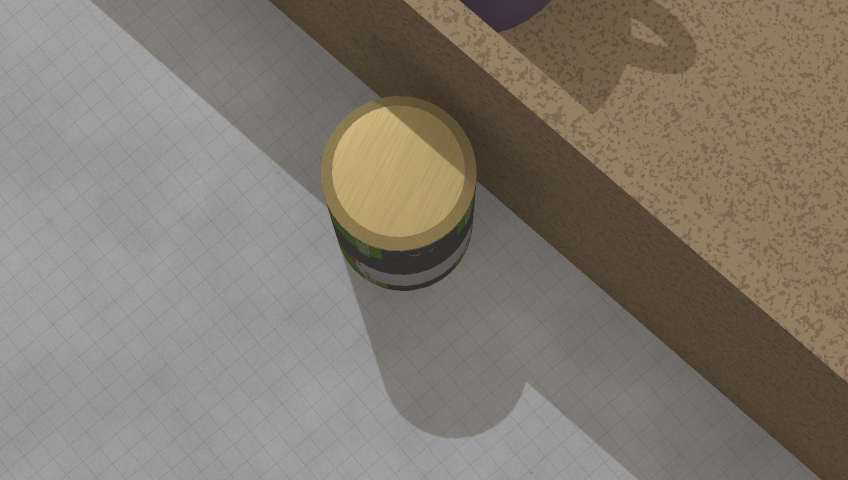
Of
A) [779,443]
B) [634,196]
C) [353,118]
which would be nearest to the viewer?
[634,196]

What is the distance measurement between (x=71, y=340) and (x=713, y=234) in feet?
1.03

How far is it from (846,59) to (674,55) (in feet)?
0.22

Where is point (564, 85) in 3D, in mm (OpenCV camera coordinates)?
(55, -60, 1014)

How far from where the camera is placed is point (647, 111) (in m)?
1.01

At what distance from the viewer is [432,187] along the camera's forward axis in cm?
87.7

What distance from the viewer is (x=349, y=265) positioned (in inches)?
39.71

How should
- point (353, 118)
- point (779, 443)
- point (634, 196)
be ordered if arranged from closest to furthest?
point (634, 196), point (353, 118), point (779, 443)

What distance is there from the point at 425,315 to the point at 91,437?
0.14 meters

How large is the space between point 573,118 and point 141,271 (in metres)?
0.27

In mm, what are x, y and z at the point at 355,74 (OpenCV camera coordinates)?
(-27, -65, 1015)

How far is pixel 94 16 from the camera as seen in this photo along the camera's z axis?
40.23 inches

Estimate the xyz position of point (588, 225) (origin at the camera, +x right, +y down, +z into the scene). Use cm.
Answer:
(5.7, -0.5, 89.8)

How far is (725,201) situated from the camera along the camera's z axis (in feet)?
3.31

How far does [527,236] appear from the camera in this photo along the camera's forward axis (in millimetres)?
1010

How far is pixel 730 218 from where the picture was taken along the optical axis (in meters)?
1.01

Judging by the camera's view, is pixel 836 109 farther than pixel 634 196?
Yes

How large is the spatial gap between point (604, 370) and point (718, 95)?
116mm

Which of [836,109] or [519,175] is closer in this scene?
[519,175]

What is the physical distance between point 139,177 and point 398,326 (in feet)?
0.38

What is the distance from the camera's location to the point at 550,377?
100.2 cm

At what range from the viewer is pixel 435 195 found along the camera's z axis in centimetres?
87.6
